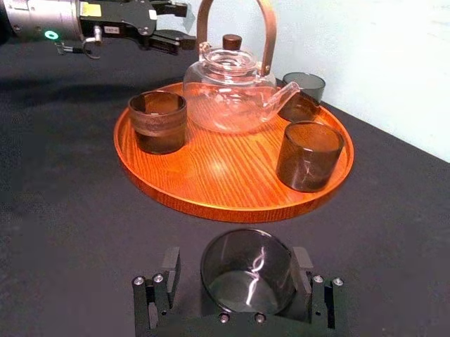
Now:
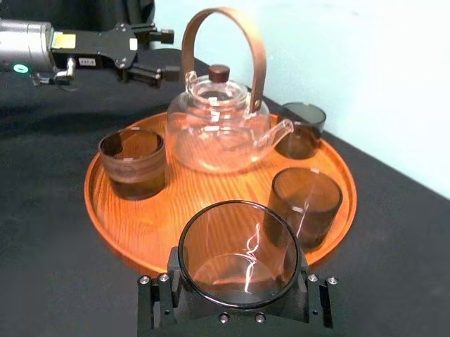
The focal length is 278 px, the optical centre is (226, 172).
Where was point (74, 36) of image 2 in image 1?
[98, 6]
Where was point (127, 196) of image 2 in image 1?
[153, 151]
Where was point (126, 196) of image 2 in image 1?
[151, 151]
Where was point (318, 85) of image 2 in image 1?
[317, 58]
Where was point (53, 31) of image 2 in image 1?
[79, 1]
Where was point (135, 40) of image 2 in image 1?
[154, 11]
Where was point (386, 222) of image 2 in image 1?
[379, 171]
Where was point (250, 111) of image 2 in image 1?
[261, 76]
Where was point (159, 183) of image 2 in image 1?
[180, 141]
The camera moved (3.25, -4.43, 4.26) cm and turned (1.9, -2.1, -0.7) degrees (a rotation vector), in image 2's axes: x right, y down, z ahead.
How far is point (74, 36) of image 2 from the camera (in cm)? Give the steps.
Match in image 1: (98, 6)
Lens distortion: small
Corrected for the turn = (98, 6) rotated by (-1.9, 2.1, 0.7) degrees = (114, 19)
Disparity in x = 114 - 74 = 40 px
Pixels from centre = 114 - 226 = -112 px
Depth = (focal length * move right - pixels from centre * move ahead) / disparity = (278 * 3.25 - (-112) * 4.26) / 40 = (903.5 - (-477.12)) / 40 = 1380.62 / 40 = 34.5 cm
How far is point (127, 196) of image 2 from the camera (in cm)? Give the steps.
Match in image 1: (153, 151)
Lens distortion: small
Corrected for the turn = (153, 151) rotated by (-1.9, 2.1, 0.7) degrees = (164, 160)
Disparity in x = 164 - 127 = 37 px
Pixels from centre = 164 - 226 = -62 px
Depth = (focal length * move right - pixels from centre * move ahead) / disparity = (278 * 3.25 - (-62) * 4.26) / 37 = (903.5 - (-264.12)) / 37 = 1167.62 / 37 = 31.6 cm
